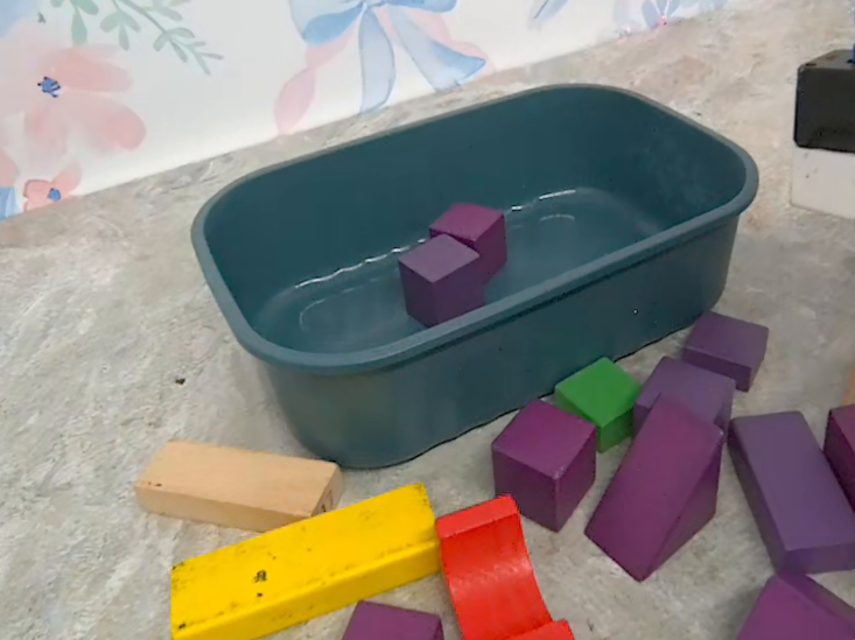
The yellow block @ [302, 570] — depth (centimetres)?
Its depth is about 26.4 centimetres.
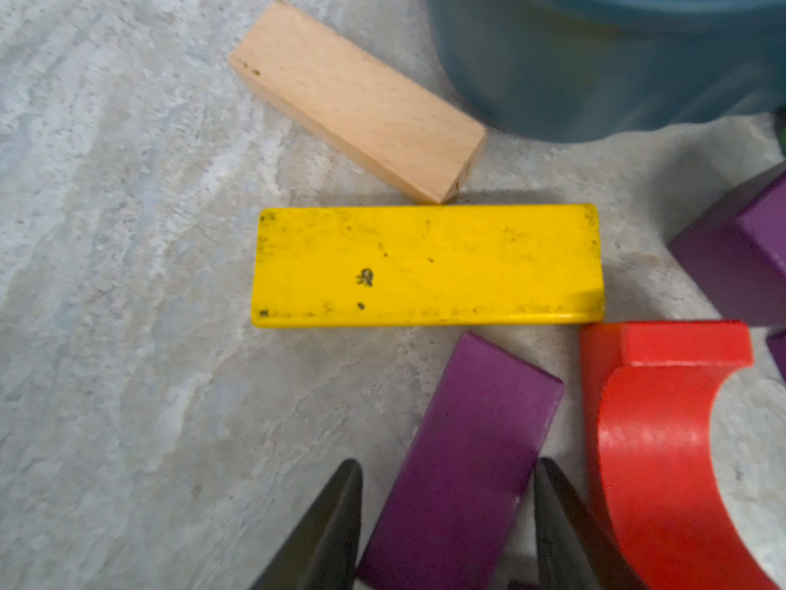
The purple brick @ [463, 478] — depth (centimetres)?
Its depth is about 9.3 centimetres.
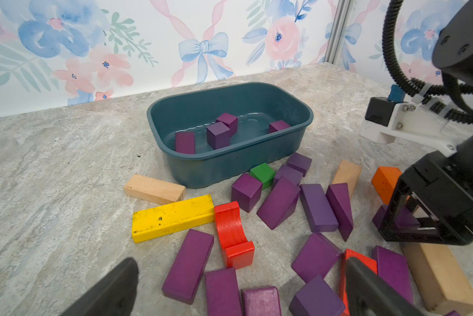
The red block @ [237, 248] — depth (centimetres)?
Its depth is about 20.6 centimetres.
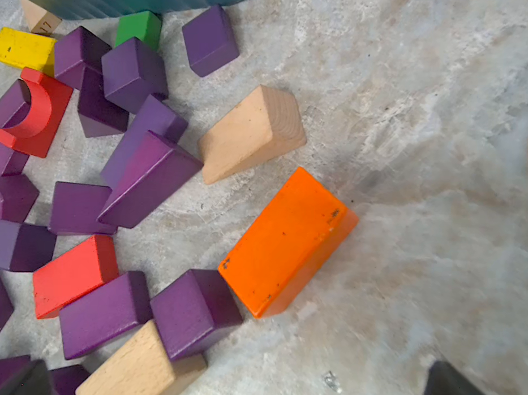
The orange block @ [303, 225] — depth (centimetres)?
Its depth is about 18.5 centimetres.
